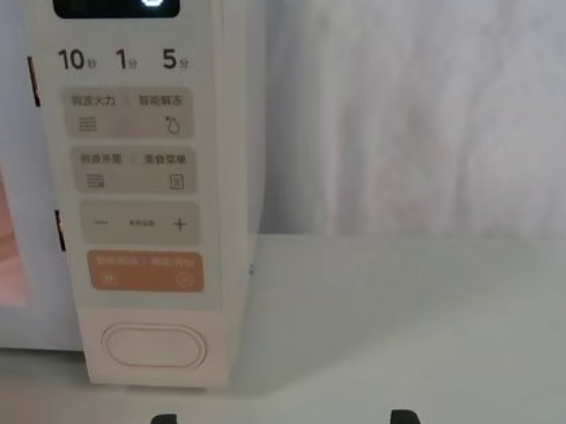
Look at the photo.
Q: The button at (138, 346) is how far from the camera in m?
A: 0.292
Q: Can u tell how long the button at (138, 346) is
Report lengths in m.
A: 0.057
